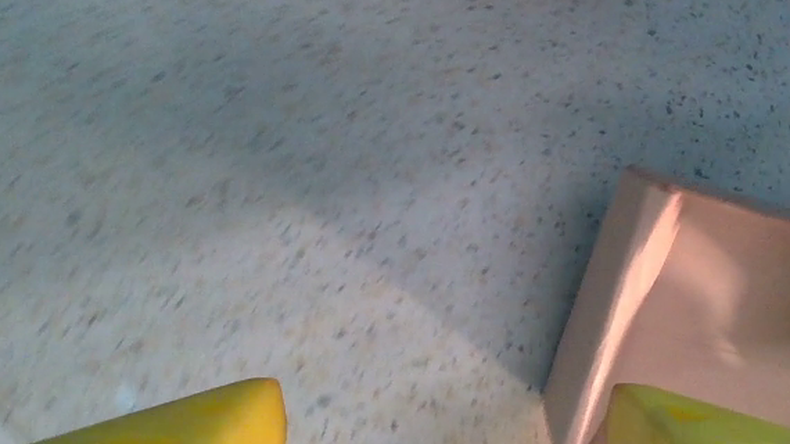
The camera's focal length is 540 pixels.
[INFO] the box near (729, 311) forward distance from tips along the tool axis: 4.3 inches
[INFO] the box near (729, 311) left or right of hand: right
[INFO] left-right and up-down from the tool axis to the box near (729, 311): right: 4.5 inches, down: 2.4 inches
